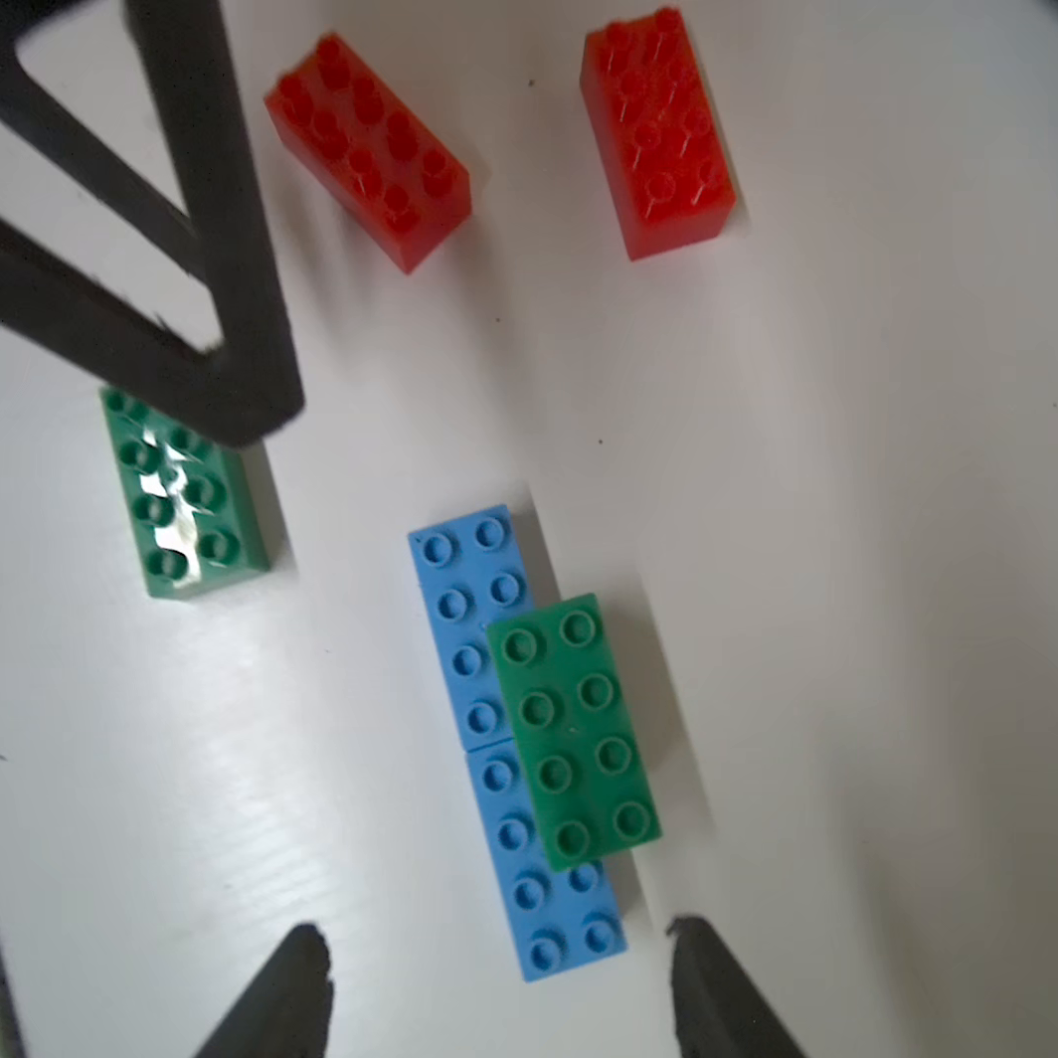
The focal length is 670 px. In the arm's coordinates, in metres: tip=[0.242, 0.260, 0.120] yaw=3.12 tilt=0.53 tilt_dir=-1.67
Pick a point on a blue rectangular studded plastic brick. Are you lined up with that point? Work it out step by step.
Blue rectangular studded plastic brick: pixel (565, 917)
Spot straight below the gripper: (471, 799)
Gap right in the image ~ 0.027 m
Gap up in the image ~ -0.031 m
Image right, in the arm's axes = (cos(yaw), sin(yaw)) = (cos(3.12), sin(3.12)) = (-1.000, 0.022)
Image up, in the arm's axes = (-sin(yaw), cos(yaw)) = (-0.022, -1.000)
Move = gap right * image right + gap up * image up = 0.027 * (-1.000, 0.022) + (-0.031) * (-0.022, -1.000) = (-0.026, 0.032) m
Goal = tip + move = (0.242, 0.260) + (-0.026, 0.032) = (0.216, 0.292) m
Length of the move = sqrt((-0.026)**2 + 0.032**2) = 0.041 m
Lined up (within 0.02 m)? 0.041 >= 0.02, so no
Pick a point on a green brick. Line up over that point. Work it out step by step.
Green brick: pixel (551, 652)
Spot straight below the gripper: (471, 799)
Gap right in the image ~ 0.021 m
Gap up in the image ~ 0.039 m
Image right, in the arm's axes = (cos(yaw), sin(yaw)) = (cos(3.12), sin(3.12)) = (-1.000, 0.022)
Image up, in the arm's axes = (-sin(yaw), cos(yaw)) = (-0.022, -1.000)
Move = gap right * image right + gap up * image up = 0.021 * (-1.000, 0.022) + 0.039 * (-0.022, -1.000) = (-0.022, -0.039) m
Goal = tip + move = (0.242, 0.260) + (-0.022, -0.039) = (0.220, 0.221) m
Length of the move = sqrt((-0.022)**2 + (-0.039)**2) = 0.045 m
Lined up before moving (within 0.02 m)? 0.045 >= 0.02, so no
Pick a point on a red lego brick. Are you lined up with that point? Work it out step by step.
Red lego brick: pixel (352, 134)
Spot straight below the gripper: (471, 799)
Gap right in the image ~ -0.037 m
Gap up in the image ~ 0.179 m
Image right, in the arm's axes = (cos(yaw), sin(yaw)) = (cos(3.12), sin(3.12)) = (-1.000, 0.022)
Image up, in the arm's axes = (-sin(yaw), cos(yaw)) = (-0.022, -1.000)
Move = gap right * image right + gap up * image up = -0.037 * (-1.000, 0.022) + 0.179 * (-0.022, -1.000) = (0.033, -0.180) m
Goal = tip + move = (0.242, 0.260) + (0.033, -0.180) = (0.275, 0.080) m
Length of the move = sqrt(0.033**2 + (-0.180)**2) = 0.183 m
Lined up (within 0.02 m)? 0.183 >= 0.02, so no
